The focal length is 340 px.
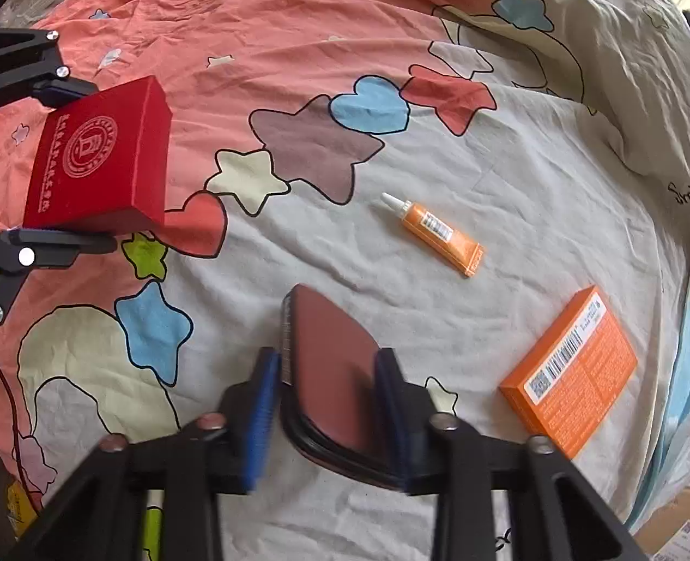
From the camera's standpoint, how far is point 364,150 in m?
0.214

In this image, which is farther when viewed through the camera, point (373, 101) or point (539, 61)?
point (539, 61)

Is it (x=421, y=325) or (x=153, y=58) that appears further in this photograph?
(x=153, y=58)

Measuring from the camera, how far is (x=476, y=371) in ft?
0.613

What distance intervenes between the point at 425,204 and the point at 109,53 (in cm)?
34.8

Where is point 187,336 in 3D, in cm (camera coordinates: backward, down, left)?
(-17.9, 3.4, 9.2)

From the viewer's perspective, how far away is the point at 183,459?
60 mm

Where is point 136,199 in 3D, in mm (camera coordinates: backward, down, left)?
(-105, -30, 78)

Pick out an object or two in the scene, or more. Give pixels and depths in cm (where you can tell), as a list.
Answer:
- orange box (571,380): 16.7 cm
- orange tube (440,232): 19.4 cm
- brown case (331,369)
- bed (217,36): 22.6 cm

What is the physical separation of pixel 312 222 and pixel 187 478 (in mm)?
164

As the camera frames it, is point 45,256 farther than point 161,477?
Yes

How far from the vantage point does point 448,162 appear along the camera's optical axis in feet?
0.712

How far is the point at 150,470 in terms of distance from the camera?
6.0 cm

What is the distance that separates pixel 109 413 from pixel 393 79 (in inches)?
12.45

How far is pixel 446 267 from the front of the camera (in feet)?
0.655

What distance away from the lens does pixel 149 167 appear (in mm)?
115

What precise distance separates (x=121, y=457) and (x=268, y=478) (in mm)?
131

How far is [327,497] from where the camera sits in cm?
16.3
